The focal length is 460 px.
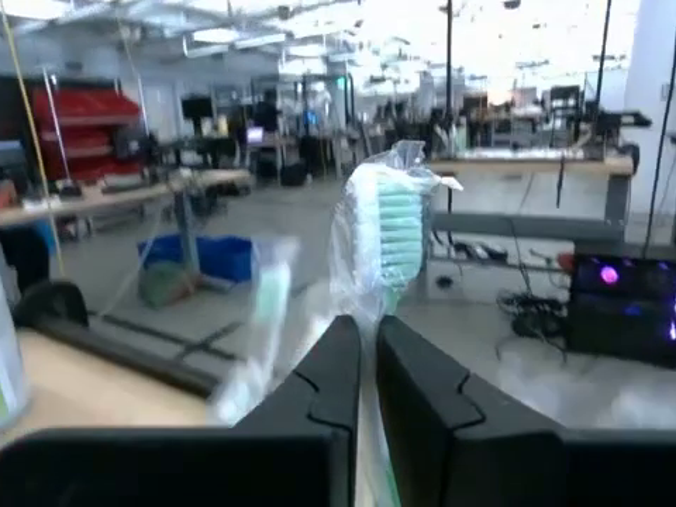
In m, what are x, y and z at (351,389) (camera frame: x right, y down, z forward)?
(0.002, 0.021, 0.069)

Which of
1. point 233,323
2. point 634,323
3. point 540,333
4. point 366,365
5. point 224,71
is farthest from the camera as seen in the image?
point 224,71

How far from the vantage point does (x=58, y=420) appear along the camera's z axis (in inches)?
16.20

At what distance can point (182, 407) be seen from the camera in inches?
16.66

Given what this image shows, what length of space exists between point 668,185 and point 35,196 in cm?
370.2

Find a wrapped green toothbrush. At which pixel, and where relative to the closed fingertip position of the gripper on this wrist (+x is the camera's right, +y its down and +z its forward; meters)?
(382, 233), offset (0.005, -0.024, 0.005)

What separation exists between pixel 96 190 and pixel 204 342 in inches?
41.38

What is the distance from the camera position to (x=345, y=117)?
18.815 feet

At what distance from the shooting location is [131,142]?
15.411 feet

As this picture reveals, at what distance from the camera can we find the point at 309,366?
0.252ft

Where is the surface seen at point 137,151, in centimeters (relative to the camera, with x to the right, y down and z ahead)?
(-209.0, -105.9, 463.4)

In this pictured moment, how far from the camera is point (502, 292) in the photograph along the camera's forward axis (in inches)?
110.90

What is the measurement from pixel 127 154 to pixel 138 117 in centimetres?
58.0

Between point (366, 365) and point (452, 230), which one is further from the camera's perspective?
point (452, 230)

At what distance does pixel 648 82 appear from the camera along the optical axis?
3.761m

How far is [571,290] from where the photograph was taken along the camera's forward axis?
215.0cm

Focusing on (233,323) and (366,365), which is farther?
(233,323)

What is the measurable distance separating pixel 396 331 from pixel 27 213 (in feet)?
7.836
